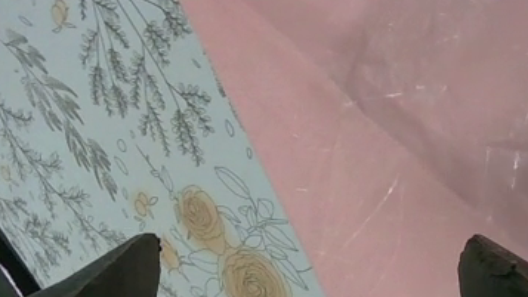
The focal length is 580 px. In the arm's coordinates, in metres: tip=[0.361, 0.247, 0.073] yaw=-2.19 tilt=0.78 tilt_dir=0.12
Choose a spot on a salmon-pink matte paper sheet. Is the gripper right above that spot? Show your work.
Salmon-pink matte paper sheet: pixel (506, 31)
Going straight down, the gripper lands at: (401, 185)
Error right in the picture ≈ 0.030 m
Error up in the picture ≈ 0.052 m
Picture right, in the arm's axes = (cos(yaw), sin(yaw)) = (cos(-2.19), sin(-2.19)) = (-0.580, -0.814)
Picture up, in the arm's axes = (-sin(yaw), cos(yaw)) = (0.814, -0.580)
Move = error right × picture right + error up × picture up = 0.030 × (-0.580, -0.814) + 0.052 × (0.814, -0.580) = (0.025, -0.055) m
New position = tip + move = (0.361, 0.247) + (0.025, -0.055) = (0.386, 0.192) m
Distance to move = √(0.025² + (-0.055)²) = 0.060 m
Lined up (within 0.02 m)? 0.060 ≥ 0.02, so no
